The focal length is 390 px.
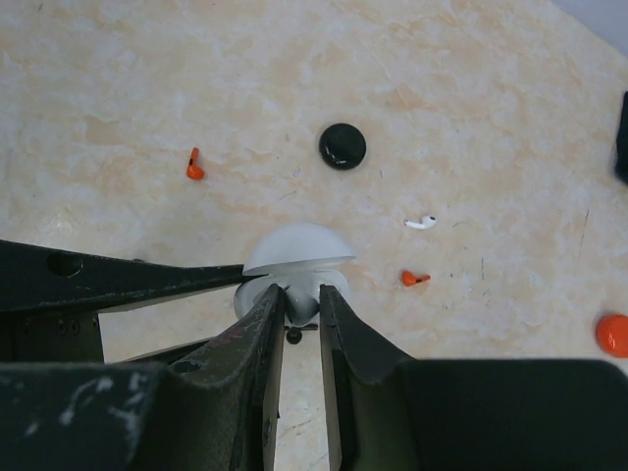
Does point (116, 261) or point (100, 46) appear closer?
point (116, 261)

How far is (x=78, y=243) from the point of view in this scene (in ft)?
1.119

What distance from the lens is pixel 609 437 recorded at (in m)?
0.030

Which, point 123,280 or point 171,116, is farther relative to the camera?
point 171,116

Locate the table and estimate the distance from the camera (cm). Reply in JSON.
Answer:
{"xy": [491, 78], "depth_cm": 46.0}

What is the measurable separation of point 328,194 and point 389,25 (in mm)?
219

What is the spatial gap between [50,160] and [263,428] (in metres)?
0.370

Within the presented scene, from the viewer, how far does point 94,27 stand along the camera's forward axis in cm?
37.2

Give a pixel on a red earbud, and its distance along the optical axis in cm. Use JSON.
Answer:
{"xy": [412, 279], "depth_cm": 38.9}

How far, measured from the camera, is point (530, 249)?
0.437 meters

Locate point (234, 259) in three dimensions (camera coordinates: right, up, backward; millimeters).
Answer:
(-76, -20, -367)

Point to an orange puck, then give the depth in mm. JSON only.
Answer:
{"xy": [613, 334], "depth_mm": 422}

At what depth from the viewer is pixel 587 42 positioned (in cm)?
50.0

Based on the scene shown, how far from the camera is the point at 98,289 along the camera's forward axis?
0.115 meters

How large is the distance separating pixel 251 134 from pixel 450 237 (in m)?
0.238

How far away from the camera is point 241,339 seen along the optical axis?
9.0cm

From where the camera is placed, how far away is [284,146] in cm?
39.4

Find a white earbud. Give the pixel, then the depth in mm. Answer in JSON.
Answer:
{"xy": [422, 223], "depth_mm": 410}

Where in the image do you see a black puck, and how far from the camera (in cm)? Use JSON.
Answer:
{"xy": [341, 145], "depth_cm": 38.6}

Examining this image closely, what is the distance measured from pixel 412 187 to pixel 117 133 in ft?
0.991

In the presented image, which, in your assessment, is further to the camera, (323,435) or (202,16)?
(202,16)

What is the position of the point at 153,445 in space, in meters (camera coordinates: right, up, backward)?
(-0.014, -0.018, -0.032)
